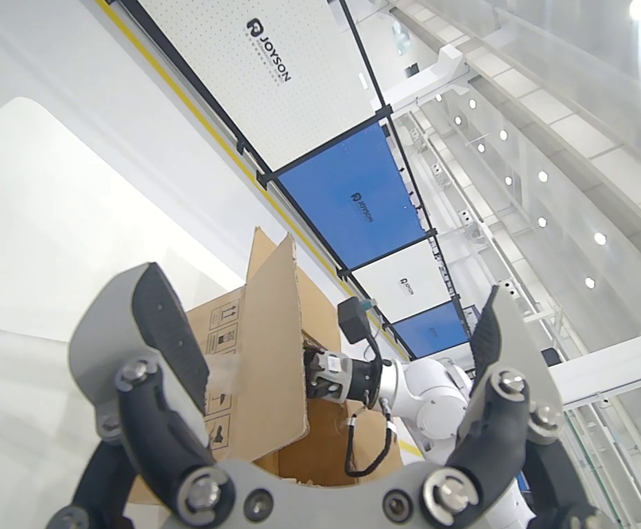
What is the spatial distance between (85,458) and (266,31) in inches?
92.49

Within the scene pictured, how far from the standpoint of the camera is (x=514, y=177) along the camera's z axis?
7789 mm

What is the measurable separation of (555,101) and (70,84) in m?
7.902

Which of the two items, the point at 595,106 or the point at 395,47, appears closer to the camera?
the point at 595,106

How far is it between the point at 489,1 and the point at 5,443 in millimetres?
9260

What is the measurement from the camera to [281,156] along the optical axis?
104.06 inches

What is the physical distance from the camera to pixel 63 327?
1.238ft

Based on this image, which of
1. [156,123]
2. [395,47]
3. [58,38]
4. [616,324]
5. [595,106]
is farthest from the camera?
[395,47]

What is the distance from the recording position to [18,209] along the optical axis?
15.06 inches

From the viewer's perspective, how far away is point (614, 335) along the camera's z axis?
254.32 inches

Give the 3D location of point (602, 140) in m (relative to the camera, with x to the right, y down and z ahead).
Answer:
(5.164, -2.288, 5.713)

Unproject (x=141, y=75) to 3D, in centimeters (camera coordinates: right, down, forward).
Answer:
(-99.4, -104.5, 181.7)

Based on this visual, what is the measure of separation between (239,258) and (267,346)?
1.749 metres

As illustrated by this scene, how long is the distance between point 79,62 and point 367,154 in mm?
1931

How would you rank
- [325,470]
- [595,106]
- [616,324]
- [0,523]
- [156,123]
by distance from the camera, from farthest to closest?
[616,324]
[595,106]
[156,123]
[325,470]
[0,523]

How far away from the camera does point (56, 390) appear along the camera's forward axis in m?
0.342

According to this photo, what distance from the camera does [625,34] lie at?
178.24 inches

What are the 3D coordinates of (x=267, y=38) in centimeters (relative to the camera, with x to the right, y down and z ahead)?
(-33.3, -140.7, 205.0)

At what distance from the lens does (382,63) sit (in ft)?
26.087

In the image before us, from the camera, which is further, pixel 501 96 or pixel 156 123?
pixel 501 96

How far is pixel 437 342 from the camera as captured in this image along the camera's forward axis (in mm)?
5112

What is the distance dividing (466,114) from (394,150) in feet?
22.292

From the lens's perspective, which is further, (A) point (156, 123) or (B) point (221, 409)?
(A) point (156, 123)
